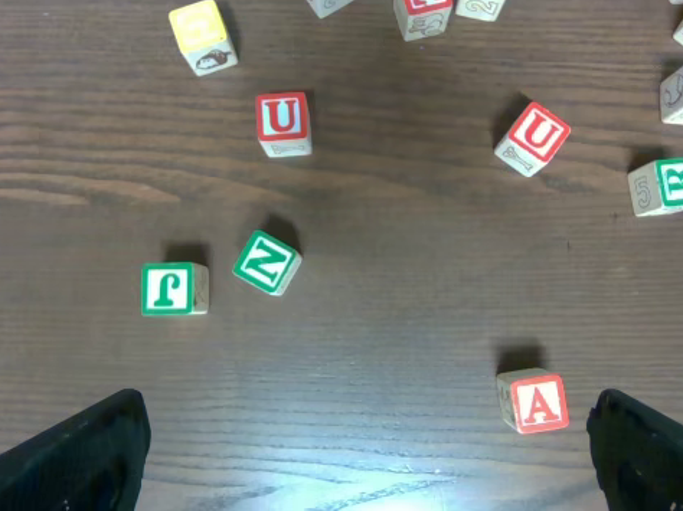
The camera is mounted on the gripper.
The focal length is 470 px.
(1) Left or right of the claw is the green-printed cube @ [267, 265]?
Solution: Left
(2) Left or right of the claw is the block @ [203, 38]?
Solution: Left
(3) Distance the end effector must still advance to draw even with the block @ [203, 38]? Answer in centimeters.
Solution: Around 24.8 centimeters
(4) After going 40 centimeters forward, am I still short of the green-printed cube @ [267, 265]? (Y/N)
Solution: N
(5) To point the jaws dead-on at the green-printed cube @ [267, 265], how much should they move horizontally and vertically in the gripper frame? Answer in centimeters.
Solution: Left by 5.6 centimeters; down by 5.5 centimeters
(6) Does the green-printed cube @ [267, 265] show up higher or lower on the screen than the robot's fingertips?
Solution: Higher
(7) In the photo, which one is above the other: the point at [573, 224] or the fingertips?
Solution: The point at [573, 224]
